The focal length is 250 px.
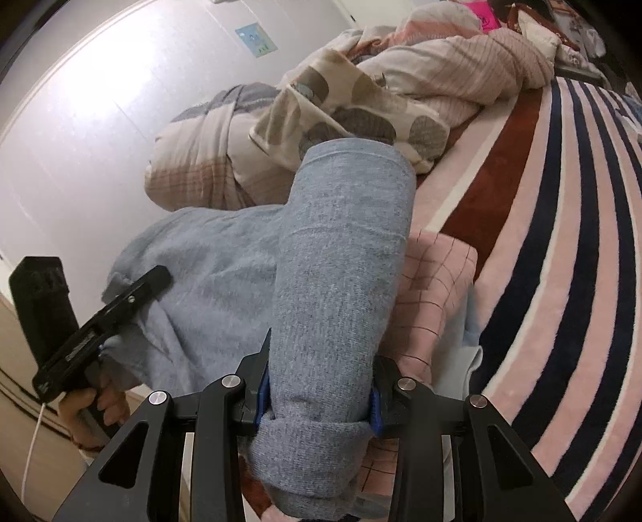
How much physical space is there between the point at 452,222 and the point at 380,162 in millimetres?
216

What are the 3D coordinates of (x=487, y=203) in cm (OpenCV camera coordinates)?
(22.9, -9.2, 26.0)

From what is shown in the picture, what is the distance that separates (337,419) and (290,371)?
0.075 feet

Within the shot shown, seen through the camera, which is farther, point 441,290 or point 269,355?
point 441,290

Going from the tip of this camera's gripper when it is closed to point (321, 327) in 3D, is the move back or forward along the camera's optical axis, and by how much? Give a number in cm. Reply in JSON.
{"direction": "back", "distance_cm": 4.5}

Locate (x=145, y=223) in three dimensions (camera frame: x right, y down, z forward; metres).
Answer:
(-1.347, -0.398, 1.614)

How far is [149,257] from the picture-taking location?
181mm

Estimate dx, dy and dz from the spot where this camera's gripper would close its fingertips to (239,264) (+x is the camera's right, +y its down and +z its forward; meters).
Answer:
(-0.052, -0.042, 0.036)

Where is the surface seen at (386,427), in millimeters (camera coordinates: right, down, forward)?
(22, 47, 63)

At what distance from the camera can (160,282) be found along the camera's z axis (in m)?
0.169

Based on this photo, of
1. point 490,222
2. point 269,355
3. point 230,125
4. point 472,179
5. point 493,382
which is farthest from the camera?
point 230,125

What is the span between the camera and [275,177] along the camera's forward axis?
0.370 m

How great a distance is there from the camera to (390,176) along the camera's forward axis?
111 millimetres

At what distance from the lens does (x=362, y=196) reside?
10.4 centimetres

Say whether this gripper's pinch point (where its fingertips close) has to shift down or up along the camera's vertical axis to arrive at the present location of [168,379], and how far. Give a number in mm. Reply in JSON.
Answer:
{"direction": "down", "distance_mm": 36}

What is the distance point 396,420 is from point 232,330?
0.110 m

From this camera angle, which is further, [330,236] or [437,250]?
[437,250]

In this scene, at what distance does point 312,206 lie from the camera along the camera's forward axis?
10.6cm

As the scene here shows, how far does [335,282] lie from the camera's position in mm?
90

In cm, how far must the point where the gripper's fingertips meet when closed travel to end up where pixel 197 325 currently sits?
8.0

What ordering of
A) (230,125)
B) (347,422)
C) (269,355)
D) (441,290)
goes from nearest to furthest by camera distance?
(347,422), (269,355), (441,290), (230,125)

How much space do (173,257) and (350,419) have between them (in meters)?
0.175

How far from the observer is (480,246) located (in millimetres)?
233

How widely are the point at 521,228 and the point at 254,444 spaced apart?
1.051 ft

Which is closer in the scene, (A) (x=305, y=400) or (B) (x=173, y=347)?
(A) (x=305, y=400)

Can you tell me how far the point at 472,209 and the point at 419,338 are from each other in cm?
25.0

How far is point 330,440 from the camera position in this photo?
2.53 inches
